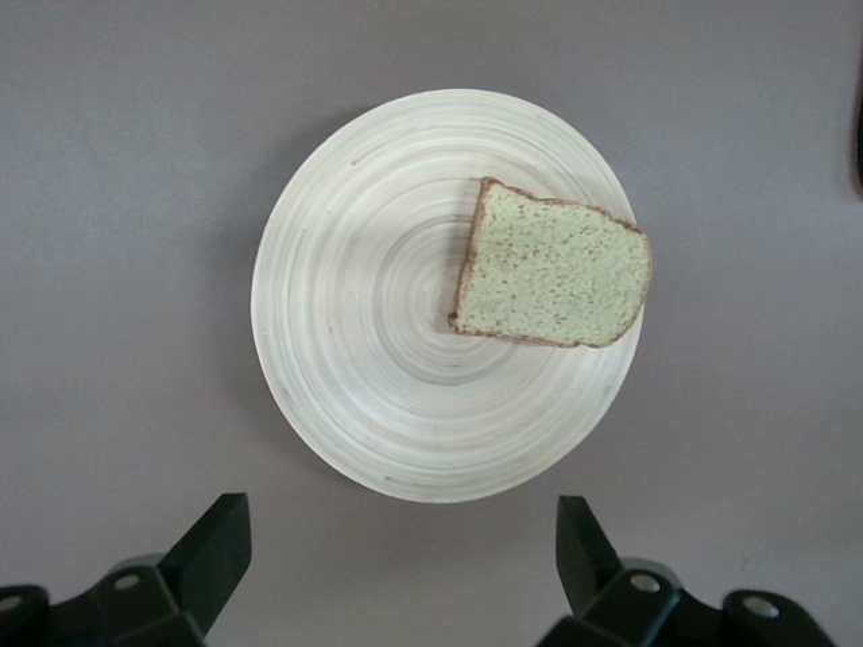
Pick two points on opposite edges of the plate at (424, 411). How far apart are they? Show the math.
Physical span ≈ 29.9 cm
Edges: (428, 92), (461, 501)
Span in the image = sqrt((461 - 428)^2 + (501 - 92)^2) = 410 px
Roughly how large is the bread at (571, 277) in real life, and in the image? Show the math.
Physical span ≈ 14.2 cm
Edges: (467, 253), (644, 295)
Span in the image = sqrt((644 - 467)^2 + (295 - 253)^2) = 182 px
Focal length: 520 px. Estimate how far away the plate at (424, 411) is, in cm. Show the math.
Distance = focal length * physical span / span in the image = 520 * 29.9 / 410 = 37.9 cm
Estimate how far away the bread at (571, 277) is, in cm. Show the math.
Distance = focal length * physical span / span in the image = 520 * 14.2 / 182 = 40.6 cm
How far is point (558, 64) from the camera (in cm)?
41.0
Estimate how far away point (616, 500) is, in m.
0.512
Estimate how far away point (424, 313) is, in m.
0.407
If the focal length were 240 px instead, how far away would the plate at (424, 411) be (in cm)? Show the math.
Distance = focal length * physical span / span in the image = 240 * 29.9 / 410 = 17.5 cm
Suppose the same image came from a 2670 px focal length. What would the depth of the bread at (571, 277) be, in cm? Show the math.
Distance = focal length * physical span / span in the image = 2670 * 14.2 / 182 = 208.3 cm
